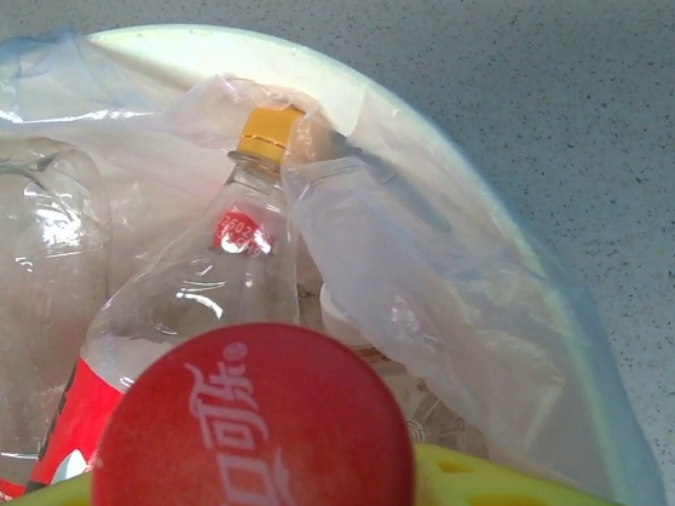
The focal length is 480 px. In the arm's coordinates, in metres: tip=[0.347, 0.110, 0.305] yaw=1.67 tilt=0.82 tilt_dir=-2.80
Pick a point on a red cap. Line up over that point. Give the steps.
Red cap: at (255, 455)
Where the gripper would land: (297, 467)
Gap right in the picture ≈ 0.004 m
Gap up in the picture ≈ 0.002 m
Picture right, in the arm's axes = (cos(yaw), sin(yaw)) = (cos(1.67), sin(1.67)) = (-0.099, 0.995)
Picture up, in the arm's axes = (-sin(yaw), cos(yaw)) = (-0.995, -0.099)
Move = gap right × picture right + gap up × picture up = 0.004 × (-0.099, 0.995) + 0.002 × (-0.995, -0.099) = (-0.002, 0.004) m
New position = tip + move = (0.347, 0.110) + (-0.002, 0.004) = (0.345, 0.114) m
Distance to move = √((-0.002)² + 0.004²) = 0.004 m
Lined up before moving (within 0.02 m)? 0.004 < 0.02, so yes
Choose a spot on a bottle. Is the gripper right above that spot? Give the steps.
Bottle: at (225, 274)
Where the gripper would land: (297, 467)
Gap right in the picture ≈ -0.029 m
Gap up in the picture ≈ 0.054 m
Picture right, in the arm's axes = (cos(yaw), sin(yaw)) = (cos(1.67), sin(1.67)) = (-0.099, 0.995)
Picture up, in the arm's axes = (-sin(yaw), cos(yaw)) = (-0.995, -0.099)
Move = gap right × picture right + gap up × picture up = -0.029 × (-0.099, 0.995) + 0.054 × (-0.995, -0.099) = (-0.051, -0.034) m
New position = tip + move = (0.347, 0.110) + (-0.051, -0.034) = (0.296, 0.076) m
Distance to move = √((-0.051)² + (-0.034)²) = 0.061 m
Lined up (within 0.02 m)? 0.061 ≥ 0.02, so no
